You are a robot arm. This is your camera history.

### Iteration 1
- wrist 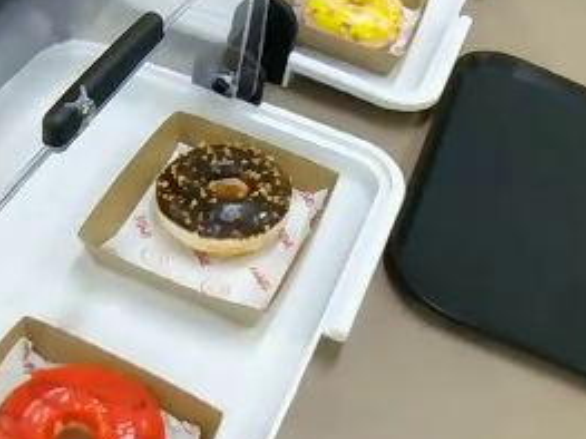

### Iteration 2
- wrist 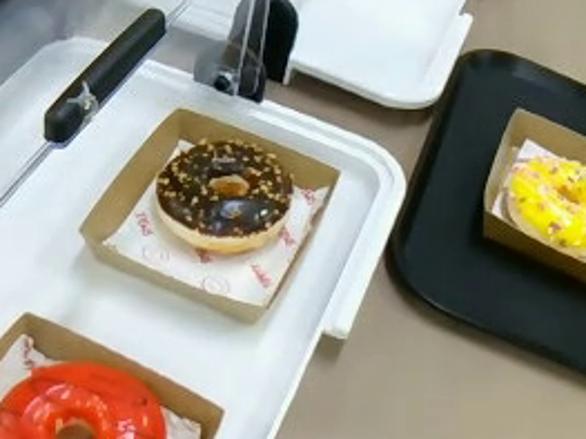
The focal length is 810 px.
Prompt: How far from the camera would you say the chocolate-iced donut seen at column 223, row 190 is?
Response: Roughly 55.1 centimetres from the viewpoint.

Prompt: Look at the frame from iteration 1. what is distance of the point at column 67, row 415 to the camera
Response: Around 40.7 centimetres.

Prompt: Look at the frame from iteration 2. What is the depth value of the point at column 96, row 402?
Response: It's roughly 41.0 centimetres from the lens.

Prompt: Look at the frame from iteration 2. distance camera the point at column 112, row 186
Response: Around 52.9 centimetres.

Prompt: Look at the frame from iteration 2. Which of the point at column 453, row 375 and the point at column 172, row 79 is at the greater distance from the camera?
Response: My answer is the point at column 172, row 79.

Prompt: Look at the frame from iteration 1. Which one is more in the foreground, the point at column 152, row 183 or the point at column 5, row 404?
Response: The point at column 5, row 404 is in front.

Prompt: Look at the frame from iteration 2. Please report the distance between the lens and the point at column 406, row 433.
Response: It's about 47.5 centimetres away.

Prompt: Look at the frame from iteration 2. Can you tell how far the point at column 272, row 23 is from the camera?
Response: Its depth is about 64.5 centimetres.

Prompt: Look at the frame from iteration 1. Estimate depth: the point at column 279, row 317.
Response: Approximately 51.2 centimetres.

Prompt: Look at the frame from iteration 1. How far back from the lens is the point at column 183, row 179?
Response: It's roughly 55.3 centimetres from the lens.

